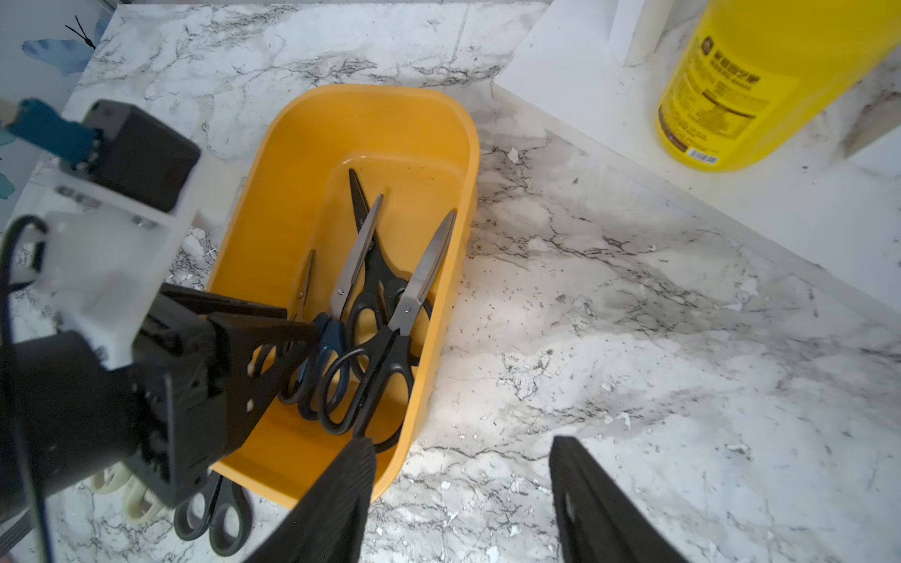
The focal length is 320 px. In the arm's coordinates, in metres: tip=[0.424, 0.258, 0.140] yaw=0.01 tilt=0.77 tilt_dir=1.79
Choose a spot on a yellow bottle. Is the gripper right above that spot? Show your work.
Yellow bottle: at (760, 82)
Where the gripper would land: (492, 413)
Gap right in the image ≈ 0.130 m
Gap up in the image ≈ 0.139 m
Image right, in the arm's axes = (cos(yaw), sin(yaw)) = (cos(0.01), sin(0.01)) = (1.000, 0.010)
Image up, in the arm's axes = (-sin(yaw), cos(yaw)) = (-0.010, 1.000)
Move = gap right × image right + gap up × image up = 0.130 × (1.000, 0.010) + 0.139 × (-0.010, 1.000) = (0.129, 0.140) m
Target = tip + move = (0.424, 0.258) + (0.129, 0.140) = (0.553, 0.398) m
Length of the move = √(0.129² + 0.140²) = 0.190 m
Lined up (within 0.02 m)? 0.190 ≥ 0.02, so no
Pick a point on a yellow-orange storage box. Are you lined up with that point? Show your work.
Yellow-orange storage box: at (301, 161)
Where the gripper would land: (492, 413)
Gap right in the image ≈ -0.139 m
Gap up in the image ≈ 0.173 m
Image right, in the arm's axes = (cos(yaw), sin(yaw)) = (cos(0.01), sin(0.01)) = (1.000, 0.010)
Image up, in the arm's axes = (-sin(yaw), cos(yaw)) = (-0.010, 1.000)
Move = gap right × image right + gap up × image up = -0.139 × (1.000, 0.010) + 0.173 × (-0.010, 1.000) = (-0.141, 0.172) m
Target = tip + move = (0.424, 0.258) + (-0.141, 0.172) = (0.283, 0.430) m
Length of the move = √((-0.141)² + 0.172²) = 0.222 m
Lined up (within 0.02 m)? 0.222 ≥ 0.02, so no
